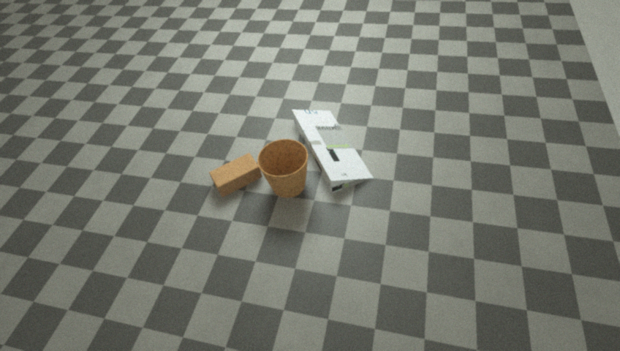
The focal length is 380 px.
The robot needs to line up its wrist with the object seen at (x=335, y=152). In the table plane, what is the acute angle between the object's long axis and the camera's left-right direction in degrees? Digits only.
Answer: 69
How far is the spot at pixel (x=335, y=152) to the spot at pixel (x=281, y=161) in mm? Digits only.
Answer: 76
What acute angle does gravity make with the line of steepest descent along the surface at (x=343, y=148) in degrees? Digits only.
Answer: 66
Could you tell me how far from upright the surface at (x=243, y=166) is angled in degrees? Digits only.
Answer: 90
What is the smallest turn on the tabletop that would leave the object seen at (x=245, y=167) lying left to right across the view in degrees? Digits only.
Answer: 31
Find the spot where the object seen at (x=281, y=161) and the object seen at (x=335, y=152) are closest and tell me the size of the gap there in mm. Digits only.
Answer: 20
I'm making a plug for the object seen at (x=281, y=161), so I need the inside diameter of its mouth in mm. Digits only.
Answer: 61
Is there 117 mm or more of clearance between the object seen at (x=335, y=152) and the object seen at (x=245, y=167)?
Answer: No
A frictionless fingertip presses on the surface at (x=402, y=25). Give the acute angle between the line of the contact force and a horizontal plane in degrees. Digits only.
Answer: 90
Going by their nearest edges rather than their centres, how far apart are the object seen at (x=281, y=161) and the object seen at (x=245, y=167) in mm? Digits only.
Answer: 14
